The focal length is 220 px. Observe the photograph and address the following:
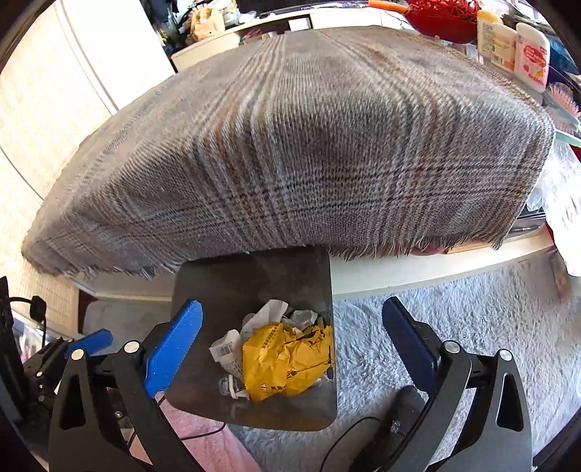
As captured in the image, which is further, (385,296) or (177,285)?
(385,296)

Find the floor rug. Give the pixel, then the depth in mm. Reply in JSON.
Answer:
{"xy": [454, 327], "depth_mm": 330}

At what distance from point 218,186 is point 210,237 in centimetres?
6.9

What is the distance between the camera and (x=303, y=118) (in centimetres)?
10.2

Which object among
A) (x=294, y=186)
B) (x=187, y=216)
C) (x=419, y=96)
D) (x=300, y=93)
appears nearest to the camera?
(x=419, y=96)

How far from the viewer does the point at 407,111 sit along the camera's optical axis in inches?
3.59

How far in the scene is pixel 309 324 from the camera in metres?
0.284

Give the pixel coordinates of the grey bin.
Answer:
[320,276]

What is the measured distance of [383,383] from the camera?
1.051 feet

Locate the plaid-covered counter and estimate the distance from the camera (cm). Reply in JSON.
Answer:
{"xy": [291, 145], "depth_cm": 11.4}

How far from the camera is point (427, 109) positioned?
88mm

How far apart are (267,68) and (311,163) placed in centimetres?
12.7

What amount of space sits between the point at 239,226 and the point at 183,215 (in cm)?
4.8

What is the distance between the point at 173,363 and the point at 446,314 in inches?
18.38

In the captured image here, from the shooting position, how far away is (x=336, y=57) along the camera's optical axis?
14.9 cm

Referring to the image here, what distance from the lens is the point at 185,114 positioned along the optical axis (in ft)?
0.482

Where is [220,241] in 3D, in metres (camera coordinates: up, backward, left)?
(-0.003, -0.202, 0.065)

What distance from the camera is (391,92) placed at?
0.094m

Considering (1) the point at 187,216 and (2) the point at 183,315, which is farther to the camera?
(1) the point at 187,216

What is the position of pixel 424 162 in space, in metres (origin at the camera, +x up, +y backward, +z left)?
(0.049, -0.117, -0.085)
